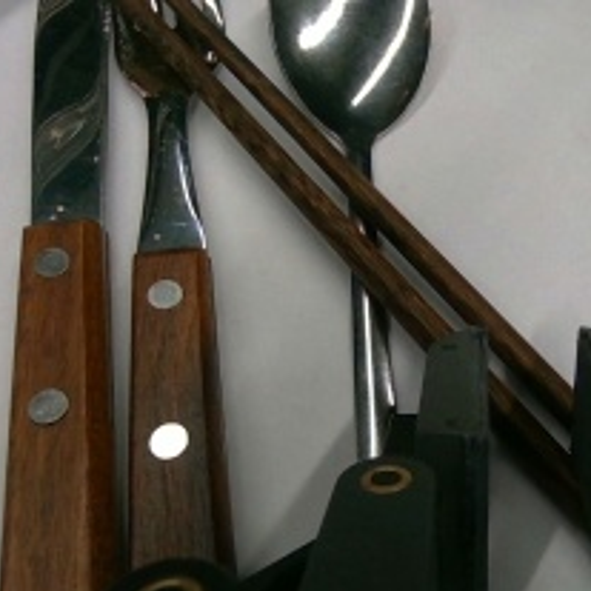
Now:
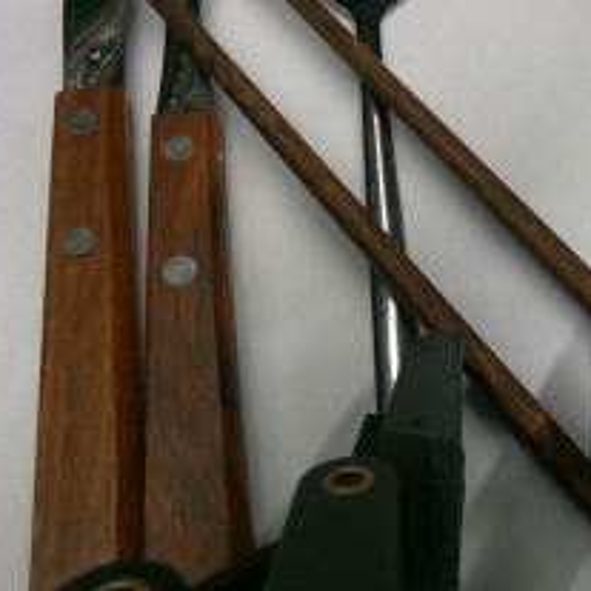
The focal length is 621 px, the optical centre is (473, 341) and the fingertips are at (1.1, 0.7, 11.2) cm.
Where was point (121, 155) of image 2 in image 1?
[98, 298]
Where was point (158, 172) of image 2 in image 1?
[142, 322]
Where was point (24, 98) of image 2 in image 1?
out of view
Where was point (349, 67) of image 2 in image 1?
[341, 190]
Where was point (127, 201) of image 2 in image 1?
[104, 351]
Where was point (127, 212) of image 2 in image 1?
[104, 365]
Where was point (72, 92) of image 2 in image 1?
[43, 229]
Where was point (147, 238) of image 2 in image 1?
[128, 398]
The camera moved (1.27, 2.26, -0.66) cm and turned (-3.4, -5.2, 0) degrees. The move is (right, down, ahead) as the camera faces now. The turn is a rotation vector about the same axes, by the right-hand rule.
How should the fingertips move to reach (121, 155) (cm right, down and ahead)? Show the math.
Match in image 1: (98, 298)
Lens distortion: small
Corrected for the turn = (98, 298) rotated by (3.4, 5.2, 0) degrees = (169, 264)
Disparity in y = 264 − 155 = 109 px
Pixels from centre = 264 − 341 = -77 px
Depth = (focal length × move down − pixels from centre × move ahead) ÷ disparity = (621 × 2.26 − (-77) × (-0.66)) ÷ 109 = (1403.46 − 50.82) ÷ 109 = 1352.64 ÷ 109 = 12.4 cm
Right of the camera = (x − centre x) × depth ÷ focal length = (121 − 473) × 12.4 ÷ 621 = -7.0 cm
Down from the camera = (y − centre y) × depth ÷ focal length = (155 − 341) × 12.4 ÷ 621 = -3.7 cm
Offset = (right, down, depth) − fingertips = (-7.0, -3.7, 12.4) − (1.1, 0.7, 11.2) = (-8.1, -4.4, 1.2) cm
Is that point where the fingertips would close? no
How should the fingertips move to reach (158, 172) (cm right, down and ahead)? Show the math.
Match in image 1: (142, 322)
Lens distortion: small
Corrected for the turn = (142, 322) rotated by (3.4, 5.2, 0) degrees = (210, 287)
Disparity in y = 287 − 172 = 115 px
Pixels from centre = 287 − 341 = -54 px
Depth = (focal length × move down − pixels from centre × move ahead) ÷ disparity = (621 × 2.26 − (-54) × (-0.66)) ÷ 115 = (1403.46 − 35.64) ÷ 115 = 1367.82 ÷ 115 = 11.9 cm
Right of the camera = (x − centre x) × depth ÷ focal length = (158 − 473) × 11.9 ÷ 621 = -6.0 cm
Down from the camera = (y − centre y) × depth ÷ focal length = (172 − 341) × 11.9 ÷ 621 = -3.2 cm
Offset = (right, down, depth) − fingertips = (-6.0, -3.2, 11.9) − (1.1, 0.7, 11.2) = (-7.1, -3.9, 0.7) cm
Is that point where the fingertips would close? no
